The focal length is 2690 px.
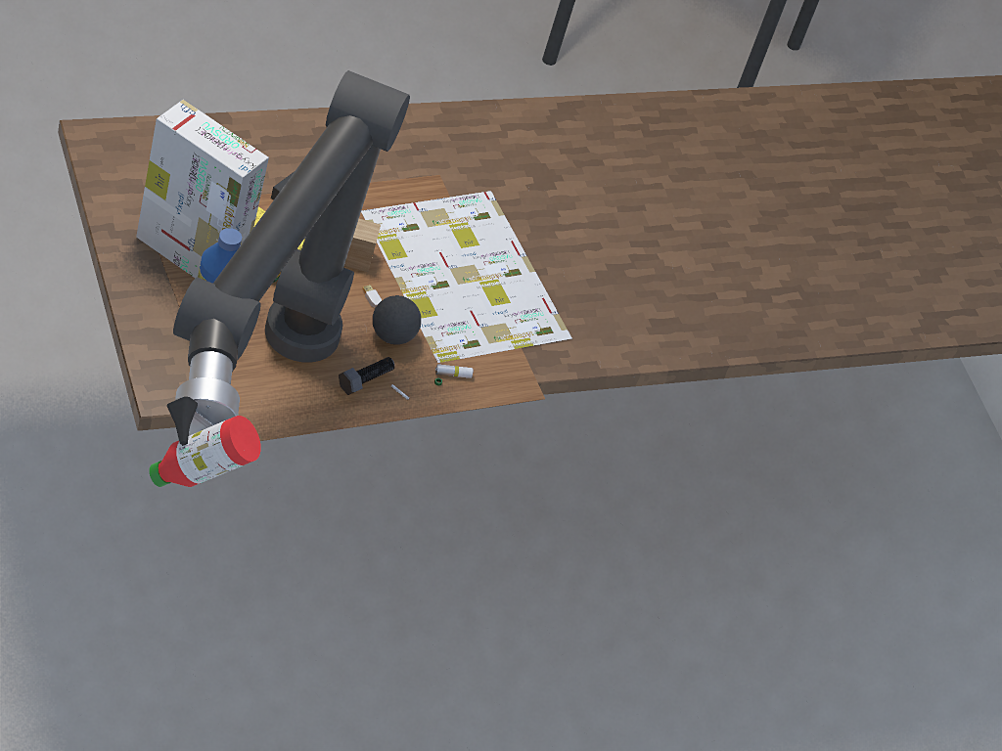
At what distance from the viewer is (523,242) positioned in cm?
391.8

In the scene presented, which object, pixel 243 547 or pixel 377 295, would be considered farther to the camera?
pixel 243 547

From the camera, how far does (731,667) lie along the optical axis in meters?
4.36

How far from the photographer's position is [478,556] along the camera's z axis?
4.40 metres

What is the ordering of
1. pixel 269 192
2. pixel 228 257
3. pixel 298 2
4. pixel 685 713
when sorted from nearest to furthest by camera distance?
pixel 228 257 < pixel 269 192 < pixel 685 713 < pixel 298 2

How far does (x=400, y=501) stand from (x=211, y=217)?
0.94 metres

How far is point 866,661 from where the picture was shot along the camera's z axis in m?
4.43

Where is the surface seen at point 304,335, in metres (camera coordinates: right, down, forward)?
(-0.267, -0.054, 3.654)

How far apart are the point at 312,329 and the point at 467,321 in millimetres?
250

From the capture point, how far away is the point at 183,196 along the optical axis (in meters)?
3.64

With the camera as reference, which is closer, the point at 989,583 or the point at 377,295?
the point at 377,295

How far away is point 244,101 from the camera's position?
498.5 cm

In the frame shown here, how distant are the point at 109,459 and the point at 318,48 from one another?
1.11 m

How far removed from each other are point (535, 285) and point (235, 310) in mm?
642

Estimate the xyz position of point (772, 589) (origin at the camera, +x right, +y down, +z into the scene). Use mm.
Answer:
(454, 357, 4489)

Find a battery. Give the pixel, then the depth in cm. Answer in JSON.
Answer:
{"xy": [454, 371], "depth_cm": 370.2}

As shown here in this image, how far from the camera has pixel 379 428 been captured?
178.43 inches

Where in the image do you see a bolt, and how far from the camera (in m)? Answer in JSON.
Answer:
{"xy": [364, 375], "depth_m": 3.648}

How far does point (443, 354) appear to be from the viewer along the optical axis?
12.255ft
